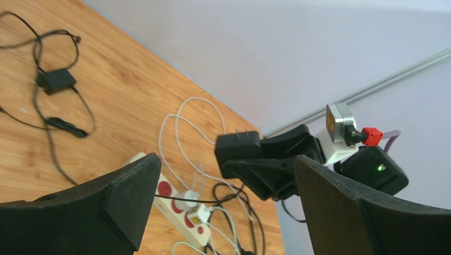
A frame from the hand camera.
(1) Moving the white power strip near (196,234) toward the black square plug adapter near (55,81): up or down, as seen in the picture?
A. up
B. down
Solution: A
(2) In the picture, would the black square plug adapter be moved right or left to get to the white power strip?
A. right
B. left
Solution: A
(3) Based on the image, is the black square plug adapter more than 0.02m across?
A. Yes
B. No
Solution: A
